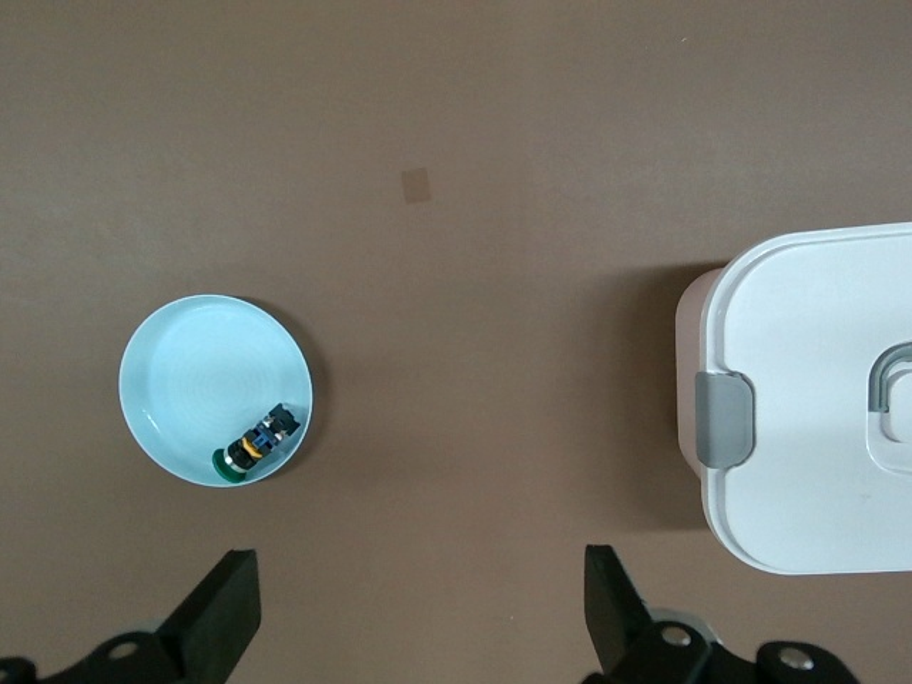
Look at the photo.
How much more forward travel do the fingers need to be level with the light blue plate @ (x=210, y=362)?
~14.7 inches

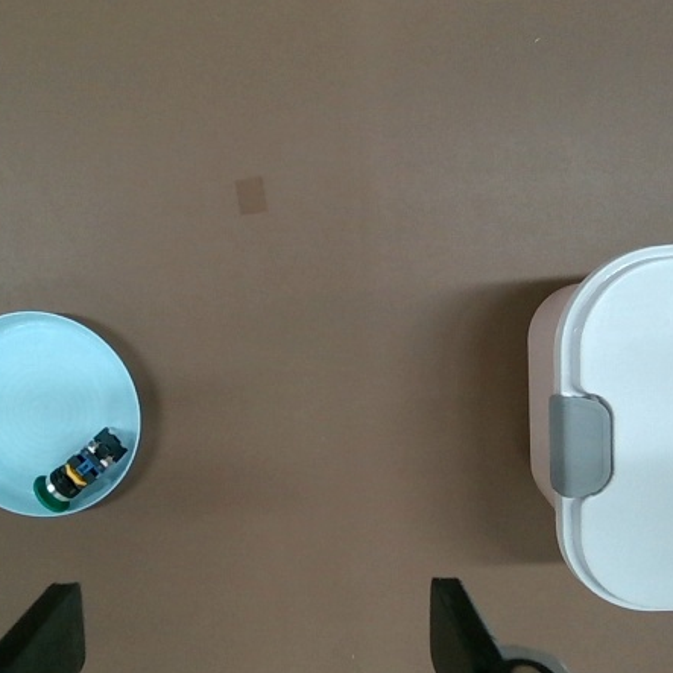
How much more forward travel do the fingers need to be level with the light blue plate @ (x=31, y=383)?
~14.7 inches

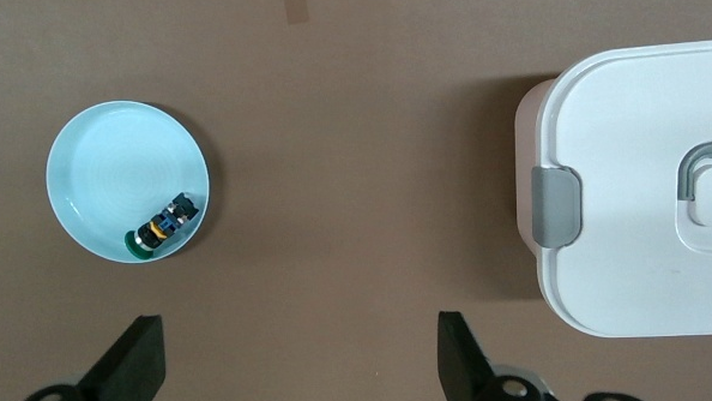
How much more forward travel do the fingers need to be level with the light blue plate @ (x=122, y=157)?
~14.7 inches

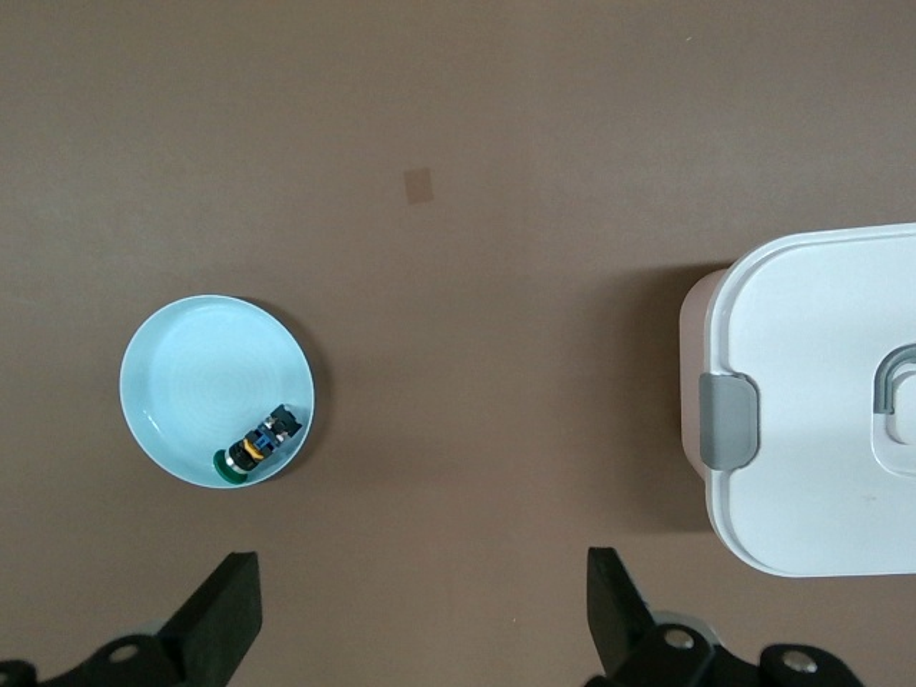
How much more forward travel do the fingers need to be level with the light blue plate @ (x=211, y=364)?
~14.7 inches

